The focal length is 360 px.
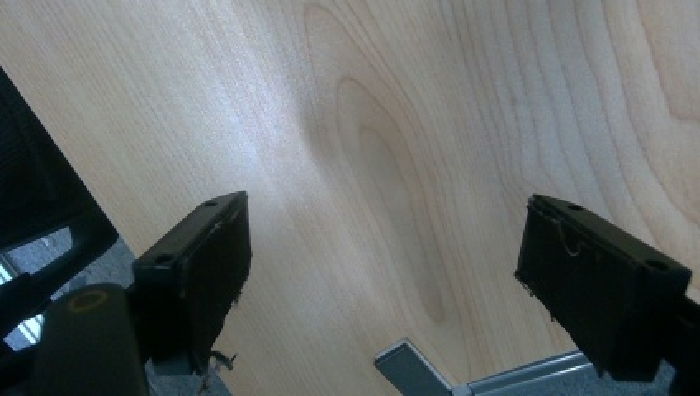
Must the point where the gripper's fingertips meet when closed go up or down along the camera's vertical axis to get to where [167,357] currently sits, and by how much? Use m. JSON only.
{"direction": "down", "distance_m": 0.024}

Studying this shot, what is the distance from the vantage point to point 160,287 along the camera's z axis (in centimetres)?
6.4

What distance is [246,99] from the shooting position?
5.75 inches

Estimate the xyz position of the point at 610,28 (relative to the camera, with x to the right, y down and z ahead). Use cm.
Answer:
(9.9, -6.4, 13.5)

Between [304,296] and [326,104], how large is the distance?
0.09m

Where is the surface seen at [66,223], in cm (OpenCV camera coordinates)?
(-25.8, 2.4, 32.6)

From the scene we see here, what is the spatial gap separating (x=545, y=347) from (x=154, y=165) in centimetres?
20.9

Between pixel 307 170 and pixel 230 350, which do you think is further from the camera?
pixel 230 350

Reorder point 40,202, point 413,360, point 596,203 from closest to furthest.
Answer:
point 596,203, point 413,360, point 40,202

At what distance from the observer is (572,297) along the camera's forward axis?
8.0cm

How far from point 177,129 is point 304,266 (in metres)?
0.08

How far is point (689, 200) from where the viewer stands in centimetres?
15.7

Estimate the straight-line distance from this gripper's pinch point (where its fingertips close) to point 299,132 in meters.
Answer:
0.06

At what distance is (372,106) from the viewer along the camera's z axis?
0.15 meters

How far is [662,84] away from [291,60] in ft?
0.48

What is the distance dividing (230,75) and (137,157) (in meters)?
0.06

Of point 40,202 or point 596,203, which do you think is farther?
point 40,202

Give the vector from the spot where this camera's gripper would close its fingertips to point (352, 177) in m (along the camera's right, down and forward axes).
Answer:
(-0.007, -0.015, 0.043)

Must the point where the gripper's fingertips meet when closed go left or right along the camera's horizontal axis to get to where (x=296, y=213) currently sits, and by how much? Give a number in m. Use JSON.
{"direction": "left", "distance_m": 0.033}

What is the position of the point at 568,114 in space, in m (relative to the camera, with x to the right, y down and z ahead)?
(0.090, -0.034, 0.146)

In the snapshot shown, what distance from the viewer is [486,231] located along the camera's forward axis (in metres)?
0.16

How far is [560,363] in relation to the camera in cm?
18.6

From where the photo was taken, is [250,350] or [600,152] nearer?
[600,152]

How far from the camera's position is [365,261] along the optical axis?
16.9 centimetres

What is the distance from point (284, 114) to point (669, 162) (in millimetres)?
164

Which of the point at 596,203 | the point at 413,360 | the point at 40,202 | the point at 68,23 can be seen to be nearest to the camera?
the point at 68,23

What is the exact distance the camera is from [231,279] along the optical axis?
0.289 feet
